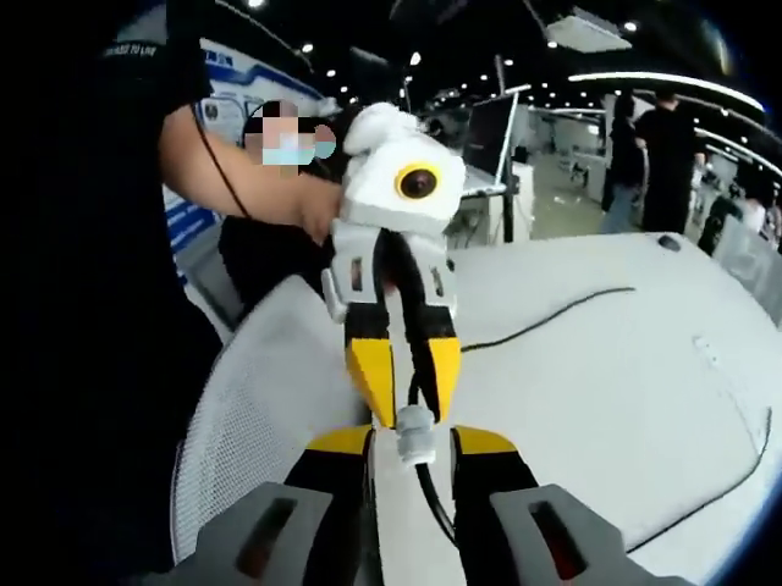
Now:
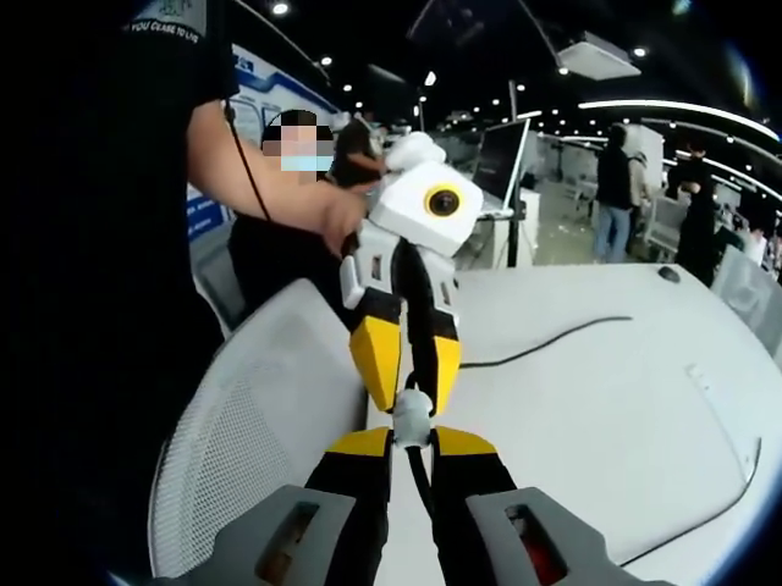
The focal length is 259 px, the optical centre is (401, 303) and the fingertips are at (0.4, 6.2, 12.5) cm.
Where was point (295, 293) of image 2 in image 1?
[286, 291]
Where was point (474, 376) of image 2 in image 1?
[476, 358]
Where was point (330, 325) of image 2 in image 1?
[325, 318]
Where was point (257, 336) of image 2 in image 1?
[253, 338]
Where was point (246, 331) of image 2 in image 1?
[242, 335]
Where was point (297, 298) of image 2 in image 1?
[289, 295]
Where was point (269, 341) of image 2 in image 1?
[264, 342]
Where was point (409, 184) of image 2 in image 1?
[377, 169]
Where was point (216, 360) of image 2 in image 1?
[216, 368]
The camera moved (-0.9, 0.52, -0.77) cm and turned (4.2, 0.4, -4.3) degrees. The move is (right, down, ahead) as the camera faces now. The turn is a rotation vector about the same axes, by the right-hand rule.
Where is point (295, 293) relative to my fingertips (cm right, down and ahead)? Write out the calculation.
Same point in image 1: (286, 291)
Lens distortion: small
With the camera's turn undone = (286, 291) rotated by (-4.2, -0.4, 4.3) degrees = (285, 301)
Disparity in x = 285 - 295 = -10 px
Pixels from centre = 285 - 401 = -116 px
Depth = (focal length * move right - pixels from centre * move ahead) / disparity = (259 * (-0.9) - (-116) * (-0.77)) / (-10) = (-233.1 - 89.32) / (-10) = -322.42 / (-10) = 32.2 cm
Right of the camera: about -14.0 cm
Down from the camera: about -1.3 cm
Offset = (right, down, depth) - fingertips = (-14.0, -1.3, 32.2) - (0.4, 6.2, 12.5) = (-14.4, -7.5, 19.7) cm
If I closed now, would that point be between the fingertips? no
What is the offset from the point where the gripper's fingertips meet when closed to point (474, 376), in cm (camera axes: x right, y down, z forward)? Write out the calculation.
Same point in image 1: (476, 358)
Lens distortion: small
With the camera's turn undone = (476, 358) rotated by (-4.2, -0.4, 4.3) degrees = (470, 384)
Disparity in y = 384 - 376 = 8 px, too small to triangulate
Estimated depth: about 34.8 cm
Right of the camera: about 10.4 cm
Down from the camera: about 10.4 cm
Offset = (right, down, depth) - fingertips = (10.4, 10.4, 34.8) - (0.4, 6.2, 12.5) = (10.0, 4.2, 22.3) cm
If I closed now, would that point be between the fingertips? no
